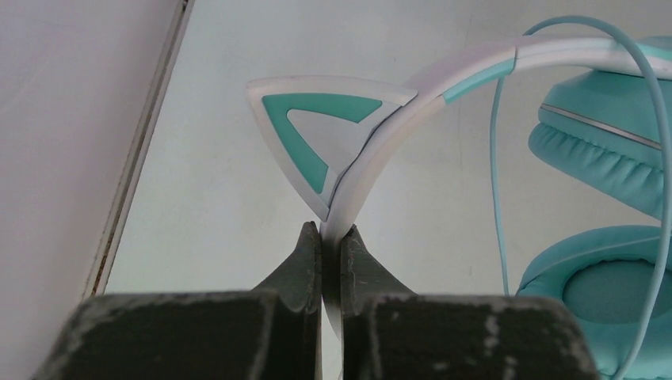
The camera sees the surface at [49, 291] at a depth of 45 cm.
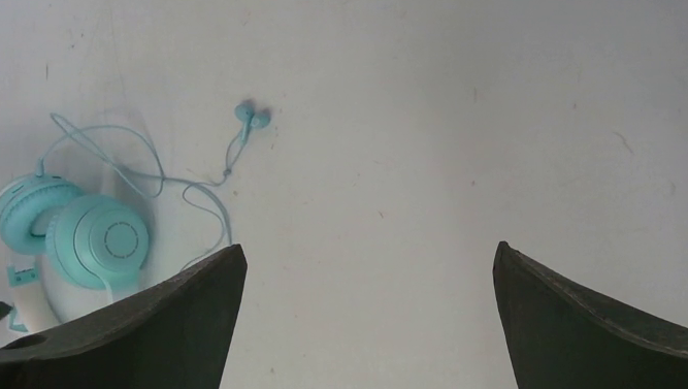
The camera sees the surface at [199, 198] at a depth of 43 cm.
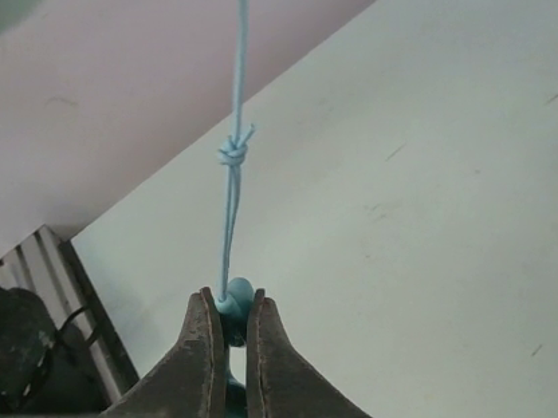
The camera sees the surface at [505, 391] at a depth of 36 cm.
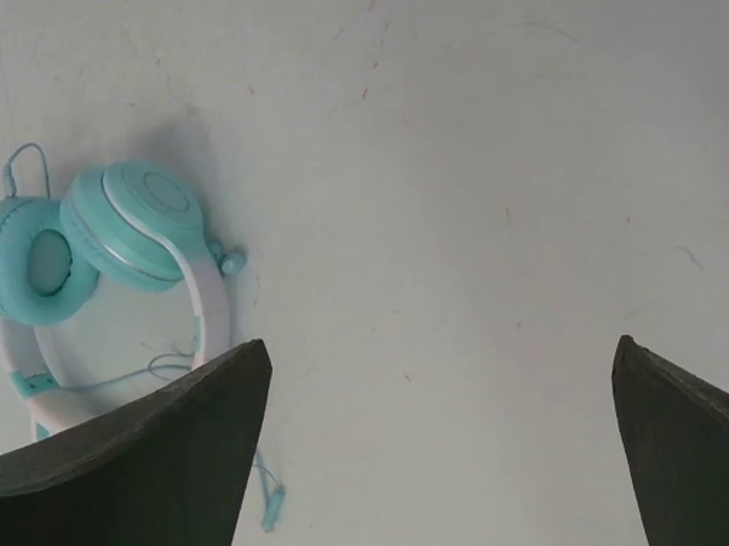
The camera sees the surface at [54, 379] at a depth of 50 cm.
